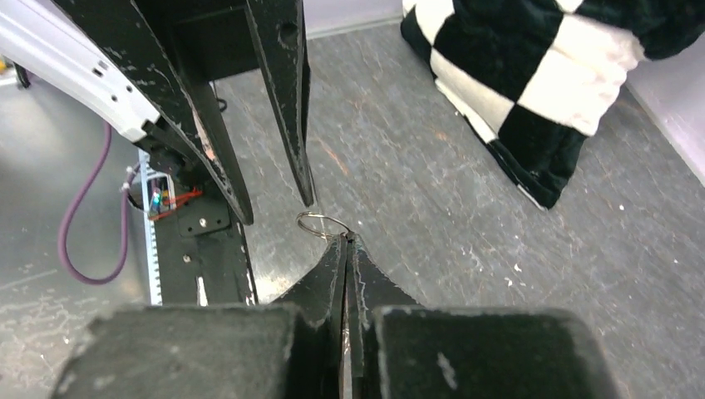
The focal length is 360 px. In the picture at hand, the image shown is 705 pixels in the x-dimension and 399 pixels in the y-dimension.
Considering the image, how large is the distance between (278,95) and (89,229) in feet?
1.612

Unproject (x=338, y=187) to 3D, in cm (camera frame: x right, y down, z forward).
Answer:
(-1.8, -2.0, 53.7)

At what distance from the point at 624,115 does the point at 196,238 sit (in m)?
0.720

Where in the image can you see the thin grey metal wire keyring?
(321,221)

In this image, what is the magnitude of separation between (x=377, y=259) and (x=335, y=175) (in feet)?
0.467

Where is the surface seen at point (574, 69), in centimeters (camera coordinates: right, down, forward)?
(29.0, -17.0, 46.0)

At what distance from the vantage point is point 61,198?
51.0 centimetres

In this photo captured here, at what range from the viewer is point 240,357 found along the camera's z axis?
3.0 cm

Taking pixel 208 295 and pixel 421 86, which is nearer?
pixel 208 295

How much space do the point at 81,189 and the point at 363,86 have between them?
1.513ft

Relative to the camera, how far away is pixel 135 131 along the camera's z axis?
0.387 meters

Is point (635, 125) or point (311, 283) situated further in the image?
point (635, 125)

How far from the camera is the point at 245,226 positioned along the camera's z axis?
19.96 inches

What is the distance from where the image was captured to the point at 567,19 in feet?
1.437

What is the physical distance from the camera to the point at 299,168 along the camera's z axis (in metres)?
0.163

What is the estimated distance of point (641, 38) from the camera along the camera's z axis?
0.445 m

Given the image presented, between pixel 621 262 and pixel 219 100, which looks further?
pixel 219 100

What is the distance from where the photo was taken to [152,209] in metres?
0.497
